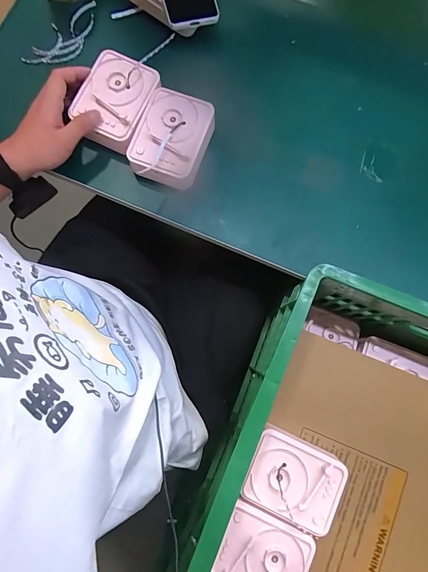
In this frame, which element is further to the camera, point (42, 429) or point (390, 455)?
point (390, 455)

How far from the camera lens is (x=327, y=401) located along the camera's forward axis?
50.3 cm

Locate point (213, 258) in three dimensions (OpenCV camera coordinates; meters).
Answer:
(0.000, -0.052, 0.626)

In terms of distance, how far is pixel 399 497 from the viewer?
46.8 cm

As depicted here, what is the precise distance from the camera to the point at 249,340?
0.65m

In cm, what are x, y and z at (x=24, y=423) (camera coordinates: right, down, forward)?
(-13.7, 9.9, 23.5)

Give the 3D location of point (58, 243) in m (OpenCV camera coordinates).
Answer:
(-0.291, -0.079, 0.612)

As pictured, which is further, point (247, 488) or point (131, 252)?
point (131, 252)

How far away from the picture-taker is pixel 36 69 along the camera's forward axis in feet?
1.75

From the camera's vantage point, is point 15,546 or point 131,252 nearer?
point 15,546

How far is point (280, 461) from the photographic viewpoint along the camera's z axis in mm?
448

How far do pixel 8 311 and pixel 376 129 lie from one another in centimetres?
56.5

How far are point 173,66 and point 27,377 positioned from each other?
1.794 feet

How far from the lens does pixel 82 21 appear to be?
53.2 cm

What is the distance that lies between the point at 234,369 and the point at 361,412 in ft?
0.80

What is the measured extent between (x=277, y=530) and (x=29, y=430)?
1.182 ft

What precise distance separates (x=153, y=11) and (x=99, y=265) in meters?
0.43

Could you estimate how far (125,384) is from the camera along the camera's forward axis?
39.8cm

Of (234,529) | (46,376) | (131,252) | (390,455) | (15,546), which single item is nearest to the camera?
(15,546)

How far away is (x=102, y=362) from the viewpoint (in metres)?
0.39

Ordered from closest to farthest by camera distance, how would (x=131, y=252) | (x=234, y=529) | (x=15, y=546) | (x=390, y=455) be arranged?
(x=15, y=546) < (x=234, y=529) < (x=390, y=455) < (x=131, y=252)

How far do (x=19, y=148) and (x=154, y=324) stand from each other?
31.7 centimetres

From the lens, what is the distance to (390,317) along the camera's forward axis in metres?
0.47
